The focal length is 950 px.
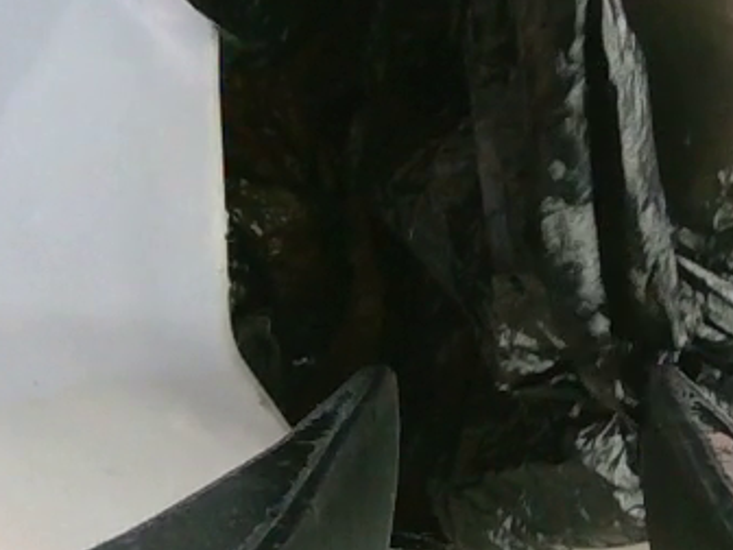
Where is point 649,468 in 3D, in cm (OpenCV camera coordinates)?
(3.9, 2.7, 12.5)

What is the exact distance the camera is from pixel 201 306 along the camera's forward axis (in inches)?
5.59

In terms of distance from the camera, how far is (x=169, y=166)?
0.144 metres

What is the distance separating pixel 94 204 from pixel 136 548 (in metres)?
0.084

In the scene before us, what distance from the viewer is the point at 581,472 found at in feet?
0.469

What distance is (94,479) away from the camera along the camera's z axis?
7.62 inches

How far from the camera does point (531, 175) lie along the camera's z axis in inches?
4.70

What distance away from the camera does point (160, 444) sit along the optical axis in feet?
0.550

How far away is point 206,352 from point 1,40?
0.081 metres

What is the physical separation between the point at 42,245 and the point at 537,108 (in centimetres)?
9.3

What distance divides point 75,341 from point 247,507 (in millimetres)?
84

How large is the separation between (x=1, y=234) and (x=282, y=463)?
9.5 cm

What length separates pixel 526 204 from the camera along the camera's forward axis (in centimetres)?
12.1

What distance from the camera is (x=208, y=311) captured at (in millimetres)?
141

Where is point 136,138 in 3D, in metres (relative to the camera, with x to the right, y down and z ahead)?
(-0.034, -0.021, 0.151)

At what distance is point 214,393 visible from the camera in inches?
5.84

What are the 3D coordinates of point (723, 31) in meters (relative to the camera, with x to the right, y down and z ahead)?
(0.049, -0.034, 0.125)
